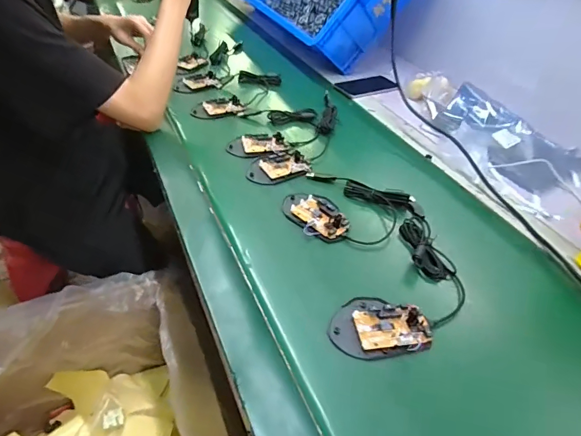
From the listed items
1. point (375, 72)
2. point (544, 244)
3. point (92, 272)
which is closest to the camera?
point (544, 244)

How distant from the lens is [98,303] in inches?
25.03

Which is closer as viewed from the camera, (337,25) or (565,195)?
(565,195)

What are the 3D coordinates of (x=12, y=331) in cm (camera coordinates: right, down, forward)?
(-44.1, 18.0, 61.0)

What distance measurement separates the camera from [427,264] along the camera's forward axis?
486mm

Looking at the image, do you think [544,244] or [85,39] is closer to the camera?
[544,244]

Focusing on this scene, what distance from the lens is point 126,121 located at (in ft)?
2.071

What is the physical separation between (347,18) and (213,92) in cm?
34.5

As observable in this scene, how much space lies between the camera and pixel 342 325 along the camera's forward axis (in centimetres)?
41.5

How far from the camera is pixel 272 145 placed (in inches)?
26.27

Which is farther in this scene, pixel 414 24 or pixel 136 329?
pixel 414 24

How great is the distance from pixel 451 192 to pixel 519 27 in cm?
55.0

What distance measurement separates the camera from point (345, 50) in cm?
92.0

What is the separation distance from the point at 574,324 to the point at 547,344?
4.0 cm

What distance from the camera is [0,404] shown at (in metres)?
0.677

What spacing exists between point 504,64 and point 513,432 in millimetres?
831

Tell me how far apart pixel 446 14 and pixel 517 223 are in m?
0.649

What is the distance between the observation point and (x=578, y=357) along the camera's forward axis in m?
0.451

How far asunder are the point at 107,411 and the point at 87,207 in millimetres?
405

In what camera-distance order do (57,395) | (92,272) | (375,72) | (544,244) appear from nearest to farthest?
(544,244), (57,395), (92,272), (375,72)

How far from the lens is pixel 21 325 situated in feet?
2.022

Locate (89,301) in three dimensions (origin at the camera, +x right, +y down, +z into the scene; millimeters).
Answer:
(-330, 136, 631)

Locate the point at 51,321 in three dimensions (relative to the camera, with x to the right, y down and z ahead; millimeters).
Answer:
(-396, 170, 638)
